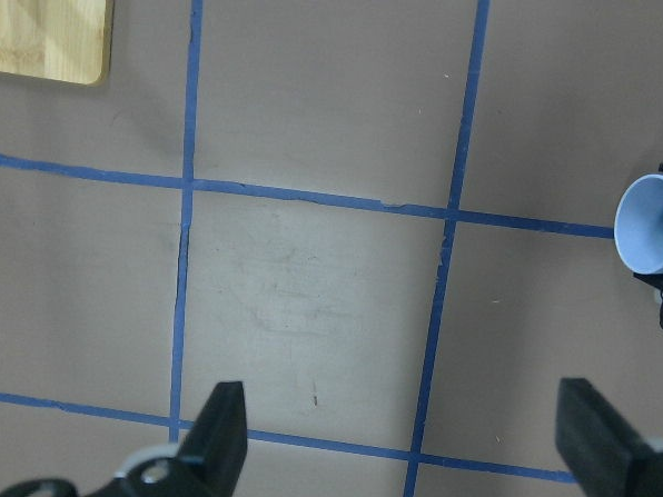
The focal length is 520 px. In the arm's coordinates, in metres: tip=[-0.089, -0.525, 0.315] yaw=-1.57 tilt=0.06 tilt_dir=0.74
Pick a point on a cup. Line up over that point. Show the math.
Cup: pixel (651, 211)
Where the gripper would land: (398, 252)
Error right in the image ≈ 0.206 m
Error up in the image ≈ 0.034 m
Image right, in the arm's axes = (cos(yaw), sin(yaw)) = (cos(-1.57), sin(-1.57)) = (0.001, -1.000)
Image up, in the arm's axes = (-sin(yaw), cos(yaw)) = (1.000, 0.001)
Move = error right × image right + error up × image up = 0.206 × (0.001, -1.000) + 0.034 × (1.000, 0.001) = (0.034, -0.206) m
New position = tip + move = (-0.089, -0.525) + (0.034, -0.206) = (-0.055, -0.731) m
Distance to move = √(0.034² + (-0.206)²) = 0.209 m
Lined up before the move (within 0.02 m)? 0.209 ≥ 0.02, so no
